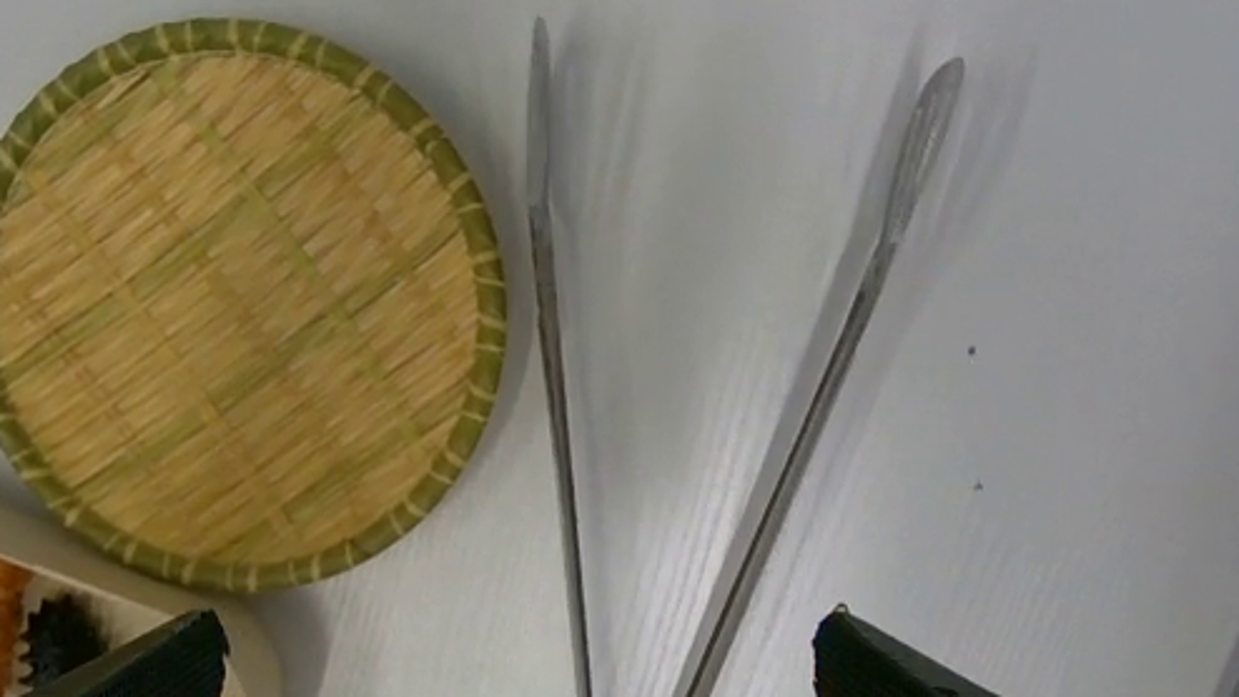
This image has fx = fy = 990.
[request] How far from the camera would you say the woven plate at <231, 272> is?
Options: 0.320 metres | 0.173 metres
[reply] 0.320 metres
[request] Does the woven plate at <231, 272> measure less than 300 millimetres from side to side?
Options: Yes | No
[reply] Yes
